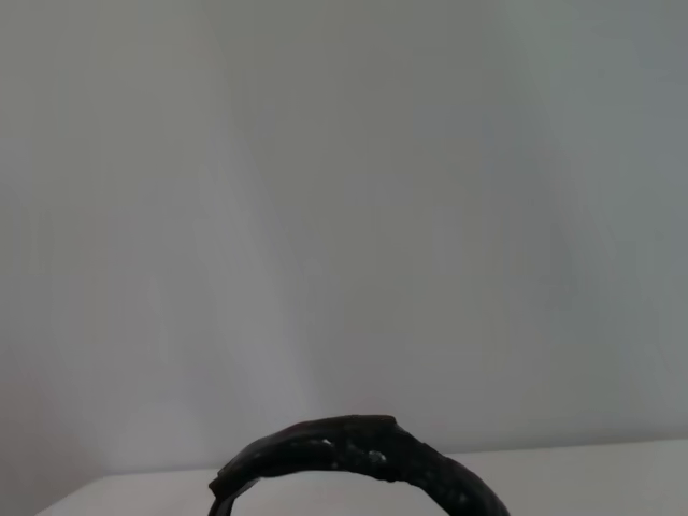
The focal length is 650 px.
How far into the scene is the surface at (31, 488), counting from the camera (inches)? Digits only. 36.7
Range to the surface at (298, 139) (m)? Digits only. 0.532
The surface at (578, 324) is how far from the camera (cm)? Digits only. 46.5
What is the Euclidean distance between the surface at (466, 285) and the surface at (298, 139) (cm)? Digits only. 18.0
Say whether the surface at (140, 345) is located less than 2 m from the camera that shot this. yes
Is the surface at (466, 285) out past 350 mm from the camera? yes
